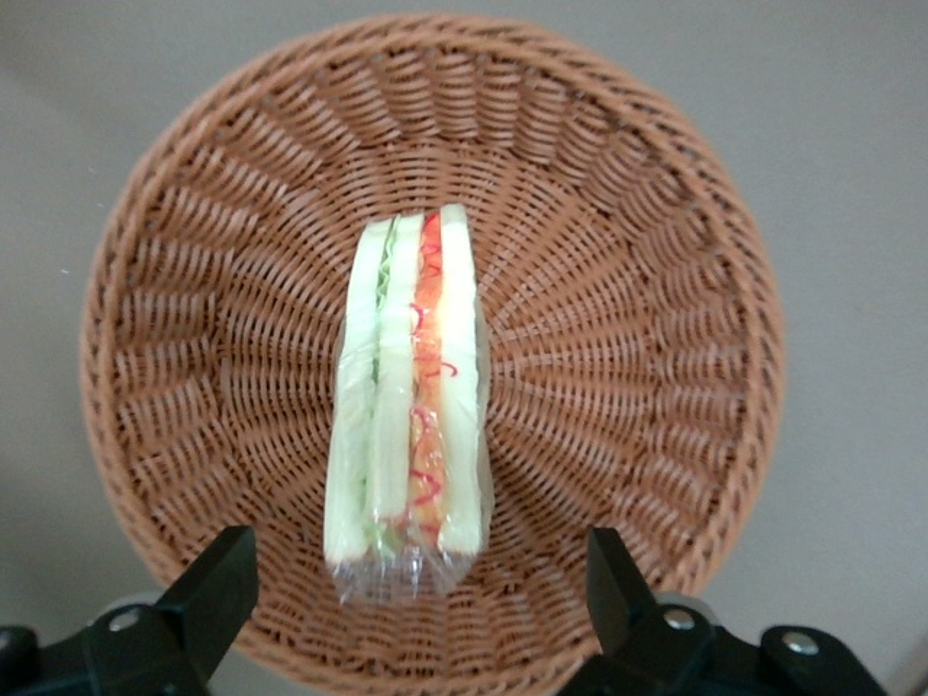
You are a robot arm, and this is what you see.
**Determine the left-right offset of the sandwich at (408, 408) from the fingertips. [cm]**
I need to move sideways to line up with the sandwich at (408, 408), and the move is 0.7 cm left.

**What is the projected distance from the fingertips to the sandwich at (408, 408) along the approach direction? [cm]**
Looking down the gripper's axis, the fingertips are behind the sandwich at (408, 408) by 2.0 cm.

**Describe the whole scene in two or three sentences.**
A round, woven reddish-brown basket sits on a plain gray surface, seen from above. Inside it is a sandwich in clear plastic wrap, with white bread and green and orange-red fillings. Two black gripper fingers reach in from the bottom corners of the picture.

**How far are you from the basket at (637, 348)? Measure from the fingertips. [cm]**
The straight-line distance between the gripper tips and the basket at (637, 348) is 15.3 cm.

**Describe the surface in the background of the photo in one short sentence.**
It is a plain, smooth gray surface.

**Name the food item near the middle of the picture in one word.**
Sandwich

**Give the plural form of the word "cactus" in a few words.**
Cacti or cactuses

